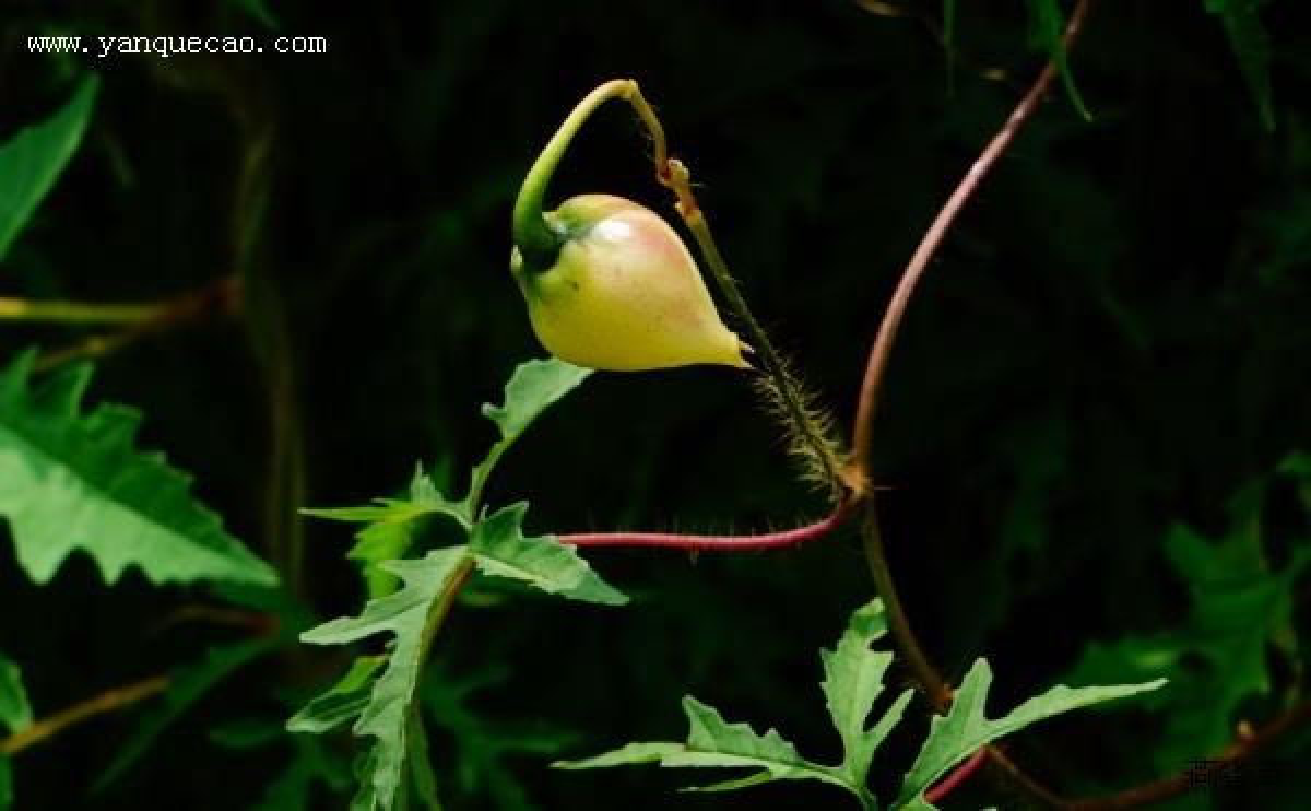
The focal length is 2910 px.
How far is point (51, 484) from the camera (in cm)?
38.8
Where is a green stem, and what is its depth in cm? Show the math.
Location: (540, 173)
Edges: (525, 265), (608, 81)
Size in the image = √((608 - 525)² + (265 - 81)²) = 202 px
Actual size ≈ 2.1 cm
Depth = focal length · actual size / size in the image = 2910 · 2.1 / 202 = 30.3 cm
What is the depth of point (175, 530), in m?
0.38
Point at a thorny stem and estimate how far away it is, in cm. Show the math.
Location: (761, 339)
Edges: (665, 165), (857, 497)
Size in the image = √((857 - 665)² + (497 - 165)²) = 384 px
Actual size ≈ 4.1 cm
Depth = focal length · actual size / size in the image = 2910 · 4.1 / 384 = 31.1 cm
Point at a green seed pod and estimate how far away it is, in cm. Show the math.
Location: (610, 274)
Edges: (534, 165), (678, 366)
Size in the image = √((678 - 534)² + (366 - 165)²) = 247 px
Actual size ≈ 2.5 cm
Depth = focal length · actual size / size in the image = 2910 · 2.5 / 247 = 29.5 cm
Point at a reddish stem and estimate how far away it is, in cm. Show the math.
Location: (713, 538)
Edges: (562, 543), (840, 525)
Size in the image = √((840 - 562)² + (543 - 525)²) = 279 px
Actual size ≈ 3.1 cm
Depth = focal length · actual size / size in the image = 2910 · 3.1 / 279 = 32.3 cm
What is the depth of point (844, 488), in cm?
32.0
